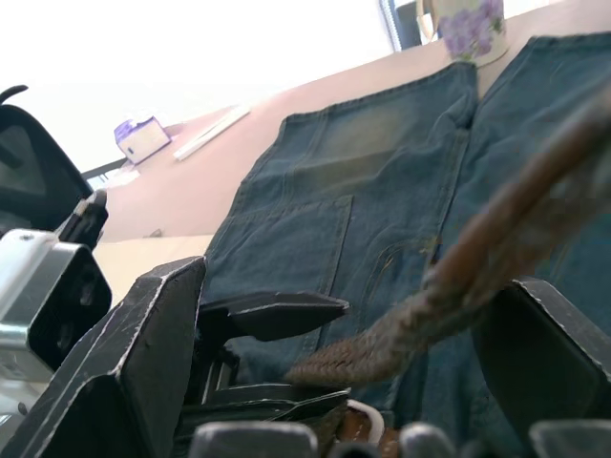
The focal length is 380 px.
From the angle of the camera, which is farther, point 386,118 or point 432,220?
point 386,118

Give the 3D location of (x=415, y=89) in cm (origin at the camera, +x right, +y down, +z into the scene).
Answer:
(13.2, -16.8, 45.3)

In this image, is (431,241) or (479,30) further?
(479,30)

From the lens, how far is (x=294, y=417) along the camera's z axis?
0.415 ft

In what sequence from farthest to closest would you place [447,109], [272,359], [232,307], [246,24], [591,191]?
[246,24], [447,109], [272,359], [232,307], [591,191]

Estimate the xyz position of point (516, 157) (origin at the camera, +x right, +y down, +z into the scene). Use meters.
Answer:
(0.156, -0.052, 0.276)

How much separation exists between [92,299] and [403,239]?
0.207 m

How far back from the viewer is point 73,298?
0.417 feet

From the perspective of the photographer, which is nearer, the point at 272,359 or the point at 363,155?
the point at 272,359

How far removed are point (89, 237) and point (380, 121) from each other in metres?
0.353

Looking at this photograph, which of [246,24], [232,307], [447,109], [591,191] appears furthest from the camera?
[246,24]

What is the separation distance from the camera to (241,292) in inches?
12.60

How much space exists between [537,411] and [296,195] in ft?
1.120

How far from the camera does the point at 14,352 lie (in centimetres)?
10.9

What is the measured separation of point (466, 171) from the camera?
0.970 ft

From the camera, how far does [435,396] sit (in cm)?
18.6

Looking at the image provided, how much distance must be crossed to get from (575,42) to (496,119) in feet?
0.465

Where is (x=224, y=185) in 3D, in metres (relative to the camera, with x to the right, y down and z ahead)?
(-0.113, -0.058, 0.519)

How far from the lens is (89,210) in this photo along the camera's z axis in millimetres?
160

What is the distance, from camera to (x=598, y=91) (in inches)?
11.89

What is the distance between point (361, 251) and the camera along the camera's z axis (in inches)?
11.52

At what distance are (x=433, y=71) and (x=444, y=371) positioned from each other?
1.344 feet

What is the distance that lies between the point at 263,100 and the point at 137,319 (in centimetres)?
72.5
